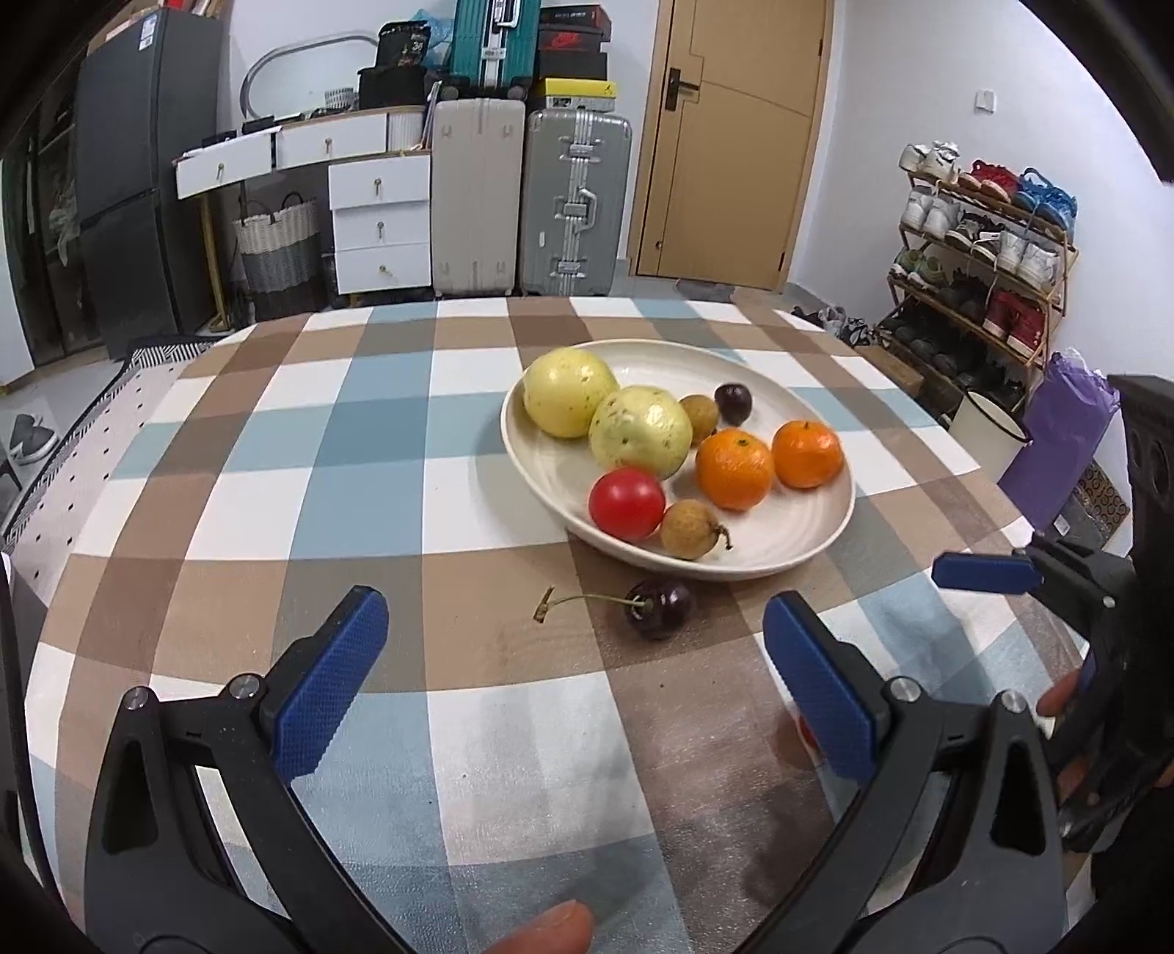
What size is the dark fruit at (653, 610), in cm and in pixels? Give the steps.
True size ≈ 3.1 cm
Opposite edges: (635, 630), (681, 583)
Apparent size = √((681 − 635)² + (630 − 583)²) = 66 px
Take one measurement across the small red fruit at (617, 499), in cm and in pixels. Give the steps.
True size ≈ 4.1 cm
Opposite edges: (592, 489), (662, 517)
Apparent size = √((662 − 592)² + (517 − 489)²) = 75 px
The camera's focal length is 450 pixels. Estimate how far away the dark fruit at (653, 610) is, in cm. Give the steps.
Distance = focal length × true size ÷ apparent size = 450 × 3.1 ÷ 66 = 21.1 cm
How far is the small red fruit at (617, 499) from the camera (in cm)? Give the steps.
Distance = focal length × true size ÷ apparent size = 450 × 4.1 ÷ 75 = 24.6 cm
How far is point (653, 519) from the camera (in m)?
0.240
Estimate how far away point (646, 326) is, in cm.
51.8
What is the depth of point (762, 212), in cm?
232.1
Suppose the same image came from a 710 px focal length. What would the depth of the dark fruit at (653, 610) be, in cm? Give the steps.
Distance = focal length × true size ÷ apparent size = 710 × 3.1 ÷ 66 = 33.3 cm
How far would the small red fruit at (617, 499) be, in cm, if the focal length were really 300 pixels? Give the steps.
Distance = focal length × true size ÷ apparent size = 300 × 4.1 ÷ 75 = 16.4 cm
